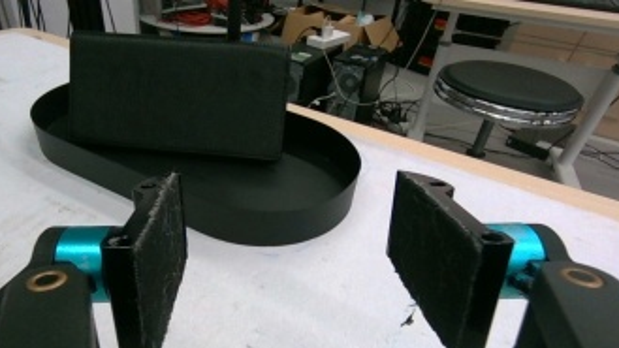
To push the wallet off the nearer of the photo's left and right edges, which side of it do I poke, left or right?
A. right
B. left
A.
If this photo were flipped horizontally, which side would the wallet be on, left or right?
A. left
B. right
B.
